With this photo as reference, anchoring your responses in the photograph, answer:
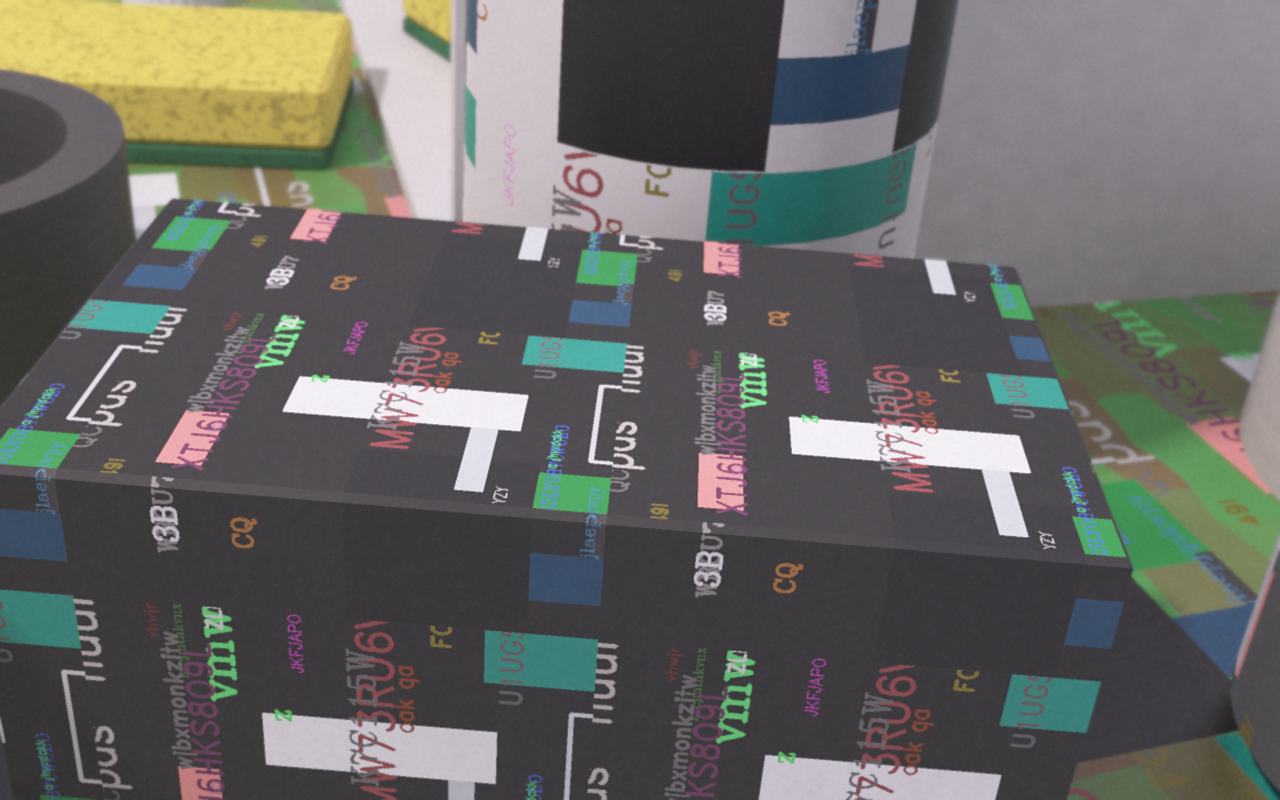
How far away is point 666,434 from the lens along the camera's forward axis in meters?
0.17

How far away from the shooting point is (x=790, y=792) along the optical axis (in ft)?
0.58

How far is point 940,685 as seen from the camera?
6.65 inches

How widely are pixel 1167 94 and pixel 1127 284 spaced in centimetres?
5.2

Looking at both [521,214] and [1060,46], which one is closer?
[521,214]

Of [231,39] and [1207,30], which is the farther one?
[231,39]

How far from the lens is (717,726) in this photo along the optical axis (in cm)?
17.4

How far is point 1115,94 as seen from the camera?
36.4cm

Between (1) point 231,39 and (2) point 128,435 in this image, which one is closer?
(2) point 128,435

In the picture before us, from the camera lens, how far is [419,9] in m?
0.52

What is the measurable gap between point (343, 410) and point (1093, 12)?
243mm

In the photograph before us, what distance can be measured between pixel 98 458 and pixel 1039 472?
10.5cm

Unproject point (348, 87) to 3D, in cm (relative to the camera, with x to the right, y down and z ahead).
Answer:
(-9.3, -10.0, 48.2)

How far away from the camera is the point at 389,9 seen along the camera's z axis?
0.56 metres

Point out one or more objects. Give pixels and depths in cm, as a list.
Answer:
- sponge (197,76): 42.2 cm

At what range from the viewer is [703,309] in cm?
20.3

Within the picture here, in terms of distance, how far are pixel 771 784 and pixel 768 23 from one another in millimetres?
117

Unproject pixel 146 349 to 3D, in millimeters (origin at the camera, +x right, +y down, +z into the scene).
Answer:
(-60, -6, 184)
